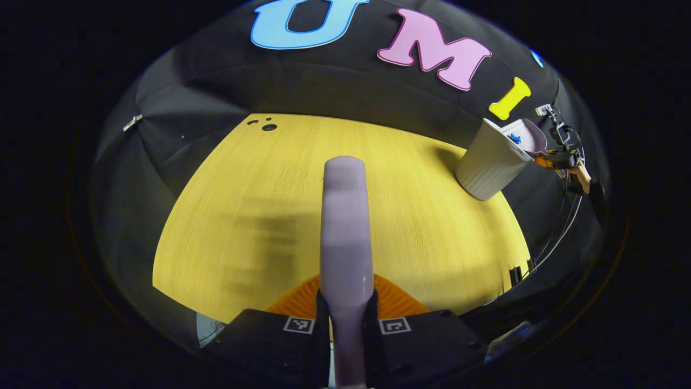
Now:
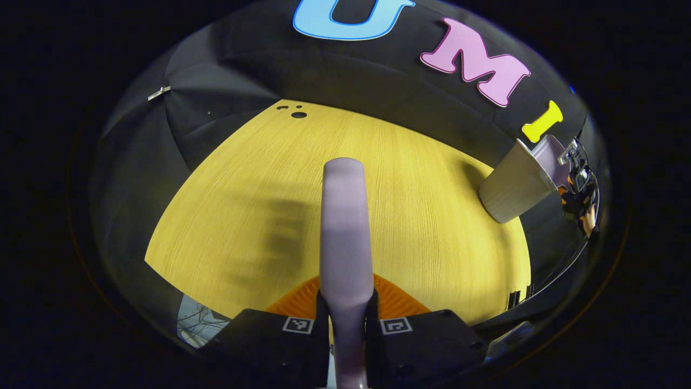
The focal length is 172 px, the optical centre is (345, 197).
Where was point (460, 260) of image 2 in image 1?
[446, 243]
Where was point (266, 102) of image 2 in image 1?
[236, 118]
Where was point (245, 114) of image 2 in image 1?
[218, 133]
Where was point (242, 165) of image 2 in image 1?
[223, 183]
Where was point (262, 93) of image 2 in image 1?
[230, 110]
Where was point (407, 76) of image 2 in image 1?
[367, 74]
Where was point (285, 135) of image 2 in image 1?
[259, 149]
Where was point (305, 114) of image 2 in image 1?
[275, 126]
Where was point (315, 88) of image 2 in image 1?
[281, 98]
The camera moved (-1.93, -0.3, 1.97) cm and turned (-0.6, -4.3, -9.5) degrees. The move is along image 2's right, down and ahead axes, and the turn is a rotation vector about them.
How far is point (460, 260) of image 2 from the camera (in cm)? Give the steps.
In image 1: (446, 243)
Lens distortion: too large to triangulate
Estimated depth ~ 28.4 cm
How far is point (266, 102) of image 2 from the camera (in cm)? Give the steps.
In image 1: (236, 118)
Lens distortion: too large to triangulate
Estimated depth ~ 57.4 cm
